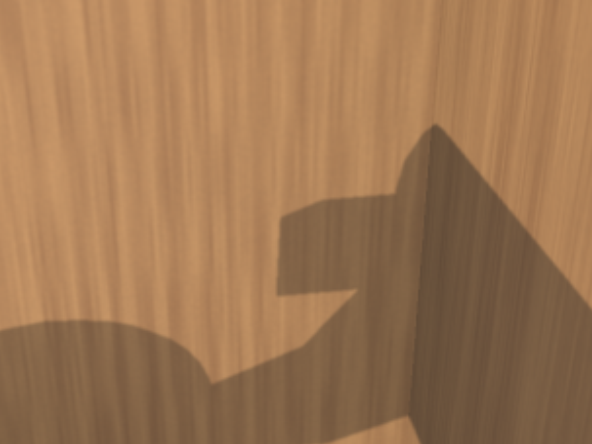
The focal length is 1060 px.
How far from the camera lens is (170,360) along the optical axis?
0.14 m

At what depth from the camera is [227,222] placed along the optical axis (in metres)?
0.13

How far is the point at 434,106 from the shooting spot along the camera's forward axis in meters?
0.13

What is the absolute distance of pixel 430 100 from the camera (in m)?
0.13

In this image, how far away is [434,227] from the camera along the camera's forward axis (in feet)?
0.42
